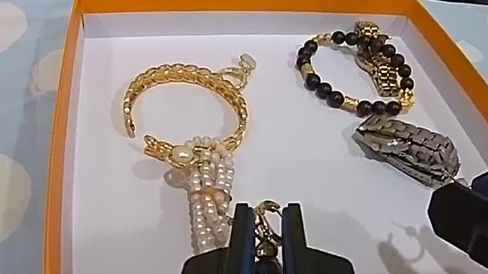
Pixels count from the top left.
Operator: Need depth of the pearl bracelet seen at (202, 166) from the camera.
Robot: Somewhere near 7.4 in.
